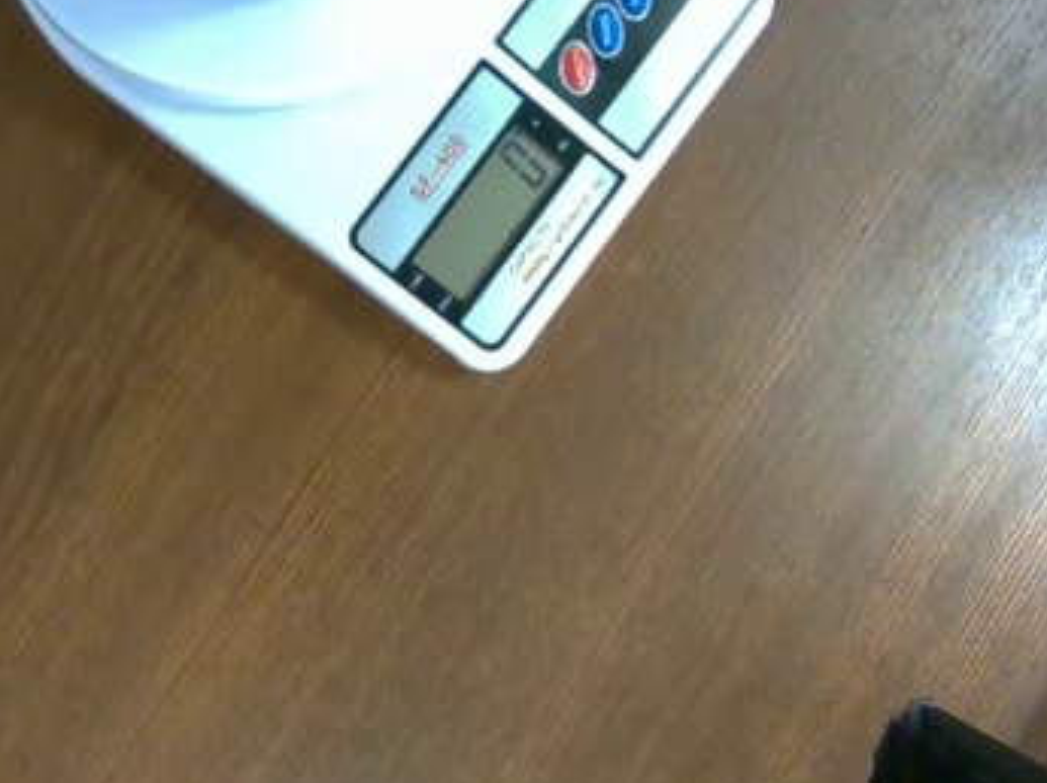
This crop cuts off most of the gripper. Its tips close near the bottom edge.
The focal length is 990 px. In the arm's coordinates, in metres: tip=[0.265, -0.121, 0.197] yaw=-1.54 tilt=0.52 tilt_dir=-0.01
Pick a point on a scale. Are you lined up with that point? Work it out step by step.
Scale: pixel (444, 98)
Going straight down, the gripper lands at: (409, 554)
Error right in the picture ≈ 0.008 m
Error up in the picture ≈ 0.134 m
Picture right, in the arm's axes = (cos(yaw), sin(yaw)) = (cos(-1.54), sin(-1.54)) = (0.031, -1.000)
Picture up, in the arm's axes = (-sin(yaw), cos(yaw)) = (1.000, 0.031)
Move = error right × picture right + error up × picture up = 0.008 × (0.031, -1.000) + 0.134 × (1.000, 0.031) = (0.134, -0.004) m
Target = tip + move = (0.265, -0.121) + (0.134, -0.004) = (0.399, -0.125) m
Length of the move = √(0.134² + (-0.004)²) = 0.134 m
Lined up (within 0.02 m)? 0.134 ≥ 0.02, so no
